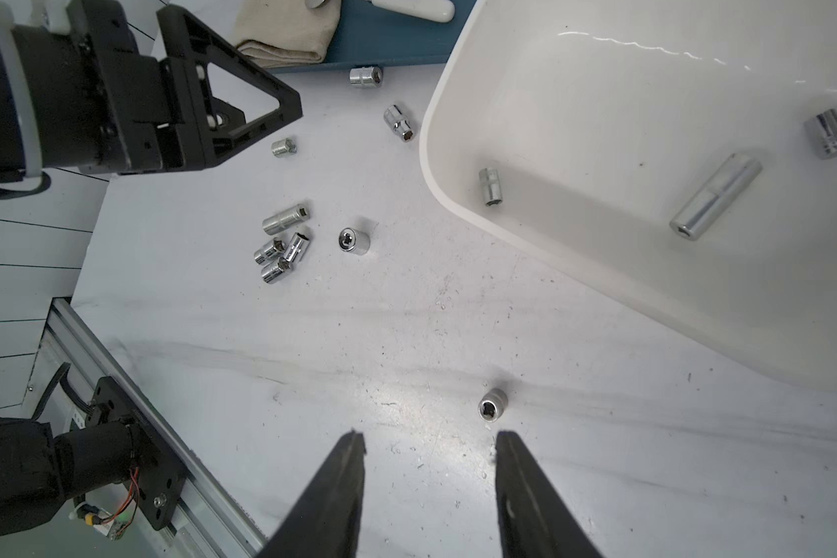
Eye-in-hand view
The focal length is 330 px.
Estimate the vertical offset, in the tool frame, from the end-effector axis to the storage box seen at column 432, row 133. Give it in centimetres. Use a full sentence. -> The TCP, moving up or down in the gripper frame to center on the storage box seen at column 432, row 133, needs to go 6.0 cm up.
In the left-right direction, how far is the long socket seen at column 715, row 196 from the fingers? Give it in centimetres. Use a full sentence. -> To line the gripper up with the long socket seen at column 715, row 196, it needs to move 16.6 cm to the right.
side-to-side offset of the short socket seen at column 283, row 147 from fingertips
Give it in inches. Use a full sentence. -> The off-center distance of the short socket seen at column 283, row 147 from the gripper centerline is 6.1 in to the left.
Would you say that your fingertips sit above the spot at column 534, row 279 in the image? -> No.
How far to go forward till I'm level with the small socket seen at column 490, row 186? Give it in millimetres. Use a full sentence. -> The forward distance from the fingertips along the gripper's pointing direction to the small socket seen at column 490, row 186 is 180 mm.
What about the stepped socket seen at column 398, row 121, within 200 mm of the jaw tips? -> no
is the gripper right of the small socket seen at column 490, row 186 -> no
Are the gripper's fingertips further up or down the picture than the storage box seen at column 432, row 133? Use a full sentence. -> In the picture, the gripper's fingertips appear further down.
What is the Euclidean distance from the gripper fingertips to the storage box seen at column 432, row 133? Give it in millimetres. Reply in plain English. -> Straight-line range from the fingertips to the storage box seen at column 432, row 133: 174 mm.
